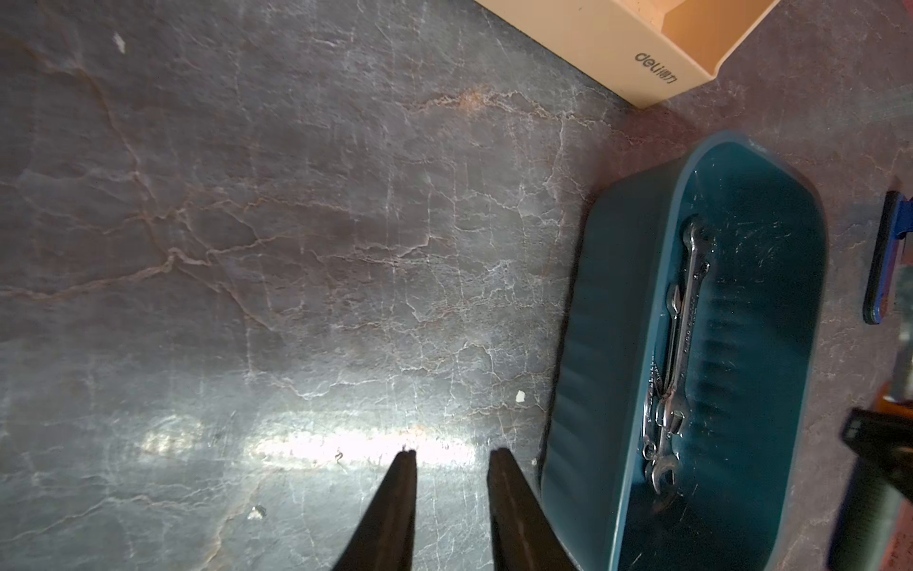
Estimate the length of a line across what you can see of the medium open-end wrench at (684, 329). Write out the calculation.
Physical size ~ 19.7 cm
Endpoints: (659, 492), (702, 222)
Apparent size = sqrt((702 - 659)**2 + (492 - 222)**2) = 273 px
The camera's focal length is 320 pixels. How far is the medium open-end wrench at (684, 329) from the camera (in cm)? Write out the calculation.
Distance = focal length * physical size / apparent size = 320 * 19.7 / 273 = 23.1 cm
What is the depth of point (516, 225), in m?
0.188
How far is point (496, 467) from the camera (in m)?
0.086
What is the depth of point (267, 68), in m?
0.134
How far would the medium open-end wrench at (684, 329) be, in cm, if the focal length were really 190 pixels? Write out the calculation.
Distance = focal length * physical size / apparent size = 190 * 19.7 / 273 = 13.7 cm
